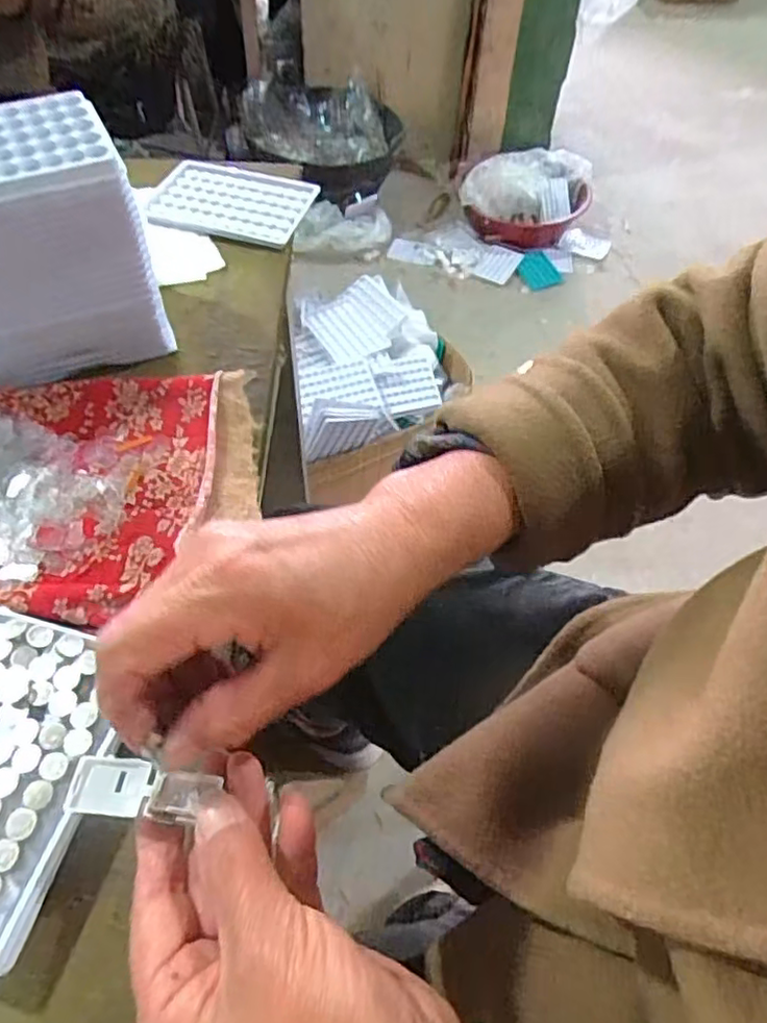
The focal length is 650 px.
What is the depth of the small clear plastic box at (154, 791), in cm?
24.4
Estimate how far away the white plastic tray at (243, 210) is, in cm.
53.9
